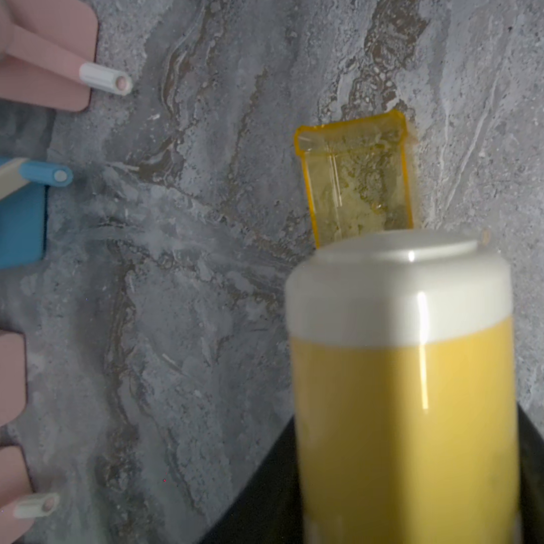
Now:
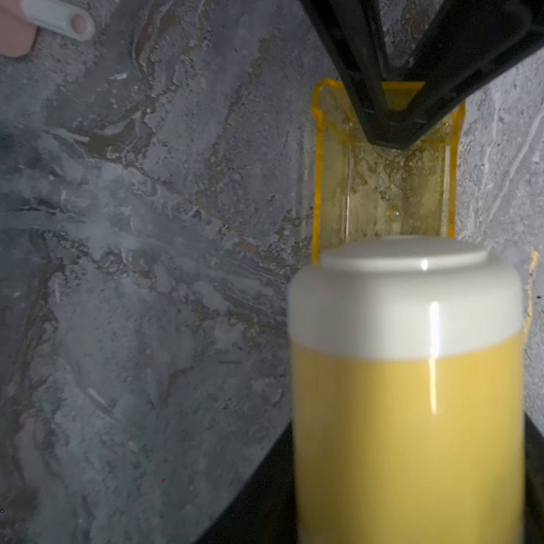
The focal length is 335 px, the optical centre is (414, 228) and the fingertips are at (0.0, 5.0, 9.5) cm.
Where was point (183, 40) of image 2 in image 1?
[197, 83]
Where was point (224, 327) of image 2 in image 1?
[252, 304]
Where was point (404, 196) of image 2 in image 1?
[378, 193]
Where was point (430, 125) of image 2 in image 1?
[394, 134]
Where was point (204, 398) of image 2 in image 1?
[243, 357]
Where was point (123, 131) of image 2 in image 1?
[162, 160]
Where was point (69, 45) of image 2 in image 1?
[115, 96]
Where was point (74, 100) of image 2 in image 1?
[124, 139]
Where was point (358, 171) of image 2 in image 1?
[341, 176]
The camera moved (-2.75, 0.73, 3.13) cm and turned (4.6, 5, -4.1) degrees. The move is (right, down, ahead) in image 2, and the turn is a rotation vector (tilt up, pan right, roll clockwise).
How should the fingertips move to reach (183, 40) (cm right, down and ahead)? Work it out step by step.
Match in image 1: (197, 83)
Lens distortion: small
With the camera's turn undone = (197, 83) rotated by (-4.6, -5, 4.1) degrees = (172, 90)
Parallax in y = 90 − 40 = 50 px
Pixels from centre = 90 − 228 = -138 px
Depth = (focal length × move down − pixels from centre × move ahead) / parallax = (335 × 0.73 − (-138) × 3.13) / 50 = (244.55 − (-431.94)) / 50 = 676.49 / 50 = 13.5 cm
Right of the camera ≈ -9.3 cm
Down from the camera ≈ -7.1 cm
From the fingertips = (right, down, depth) − fingertips = (-9.3, -7.1, 13.5) − (0.0, 5.0, 9.5) = (-9.3, -12.1, 4.0) cm
Between the fingers? no
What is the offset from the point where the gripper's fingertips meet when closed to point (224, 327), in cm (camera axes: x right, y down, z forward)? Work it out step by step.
Match in image 1: (252, 304)
Lens distortion: small
With the camera's turn undone = (252, 304) rotated by (-4.6, -5, 4.1) degrees = (204, 324)
Parallax in x = 204 − 224 = -20 px
Pixels from centre = 204 − 414 = -210 px
Depth = (focal length × move right − pixels from centre × move ahead) / parallax = (335 × (-2.75) − (-210) × 3.13) / (-20) = (-921.25 − (-657.3)) / (-20) = -263.95 / (-20) = 13.2 cm
Right of the camera ≈ -7.5 cm
Down from the camera ≈ 3.6 cm
From the fingertips = (right, down, depth) − fingertips = (-7.5, 3.6, 13.2) − (0.0, 5.0, 9.5) = (-7.5, -1.4, 3.7) cm
Between the fingers? no
